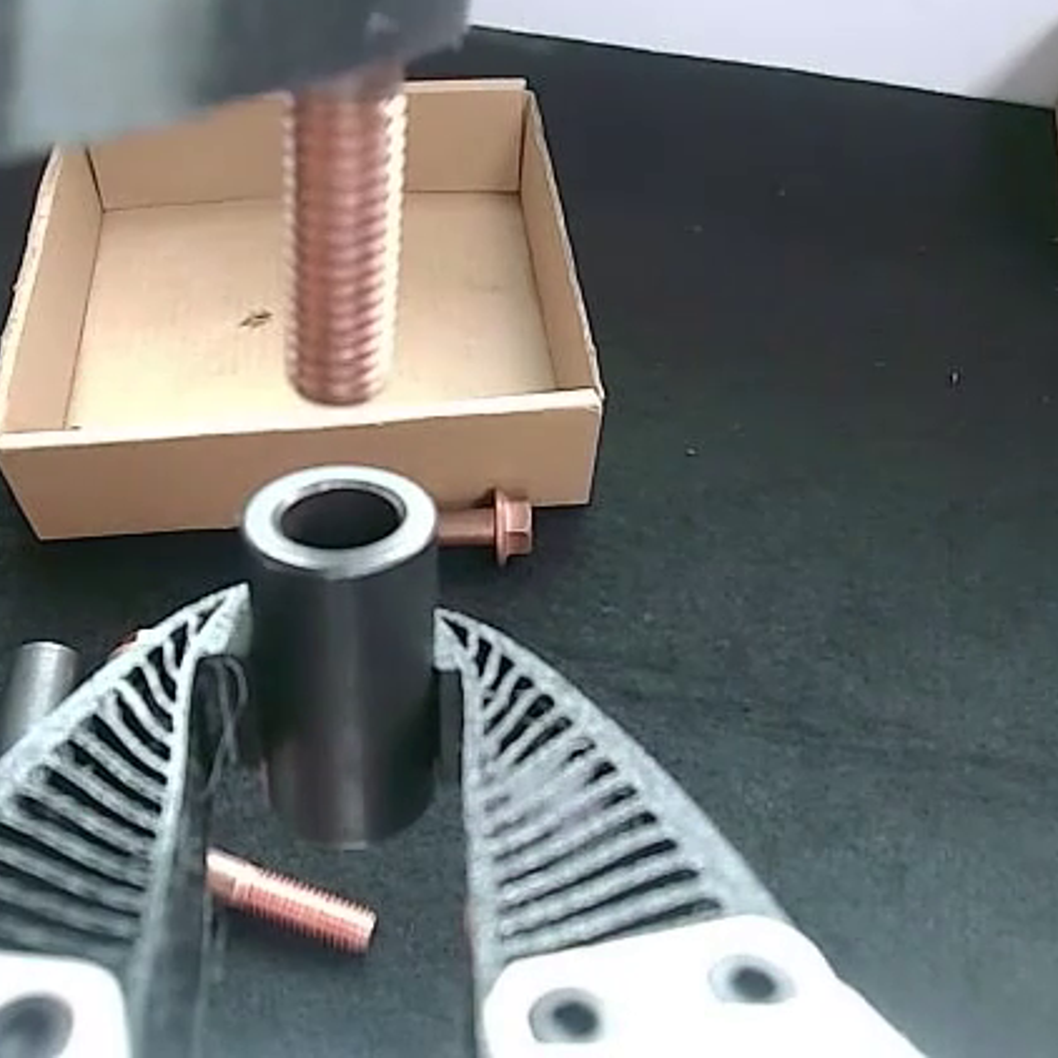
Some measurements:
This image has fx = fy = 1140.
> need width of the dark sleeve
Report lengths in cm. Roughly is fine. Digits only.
2
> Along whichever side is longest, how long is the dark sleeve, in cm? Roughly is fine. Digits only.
4
